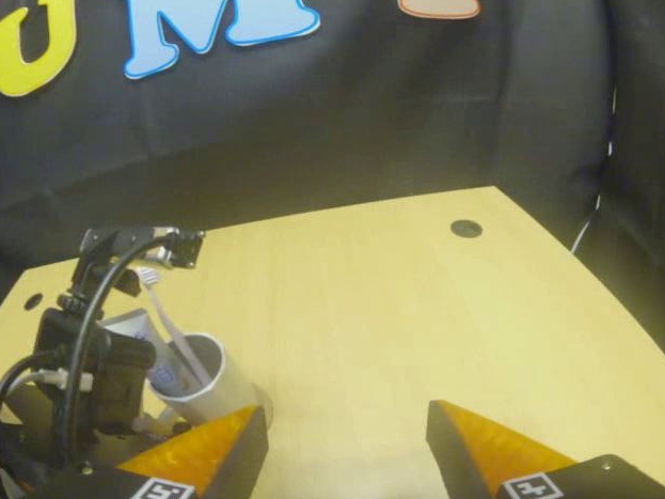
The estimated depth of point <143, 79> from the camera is 47.0cm.
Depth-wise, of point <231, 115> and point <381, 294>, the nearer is point <381, 294>.
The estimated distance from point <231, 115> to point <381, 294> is 41.4cm.
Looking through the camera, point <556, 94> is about 48.4cm away.
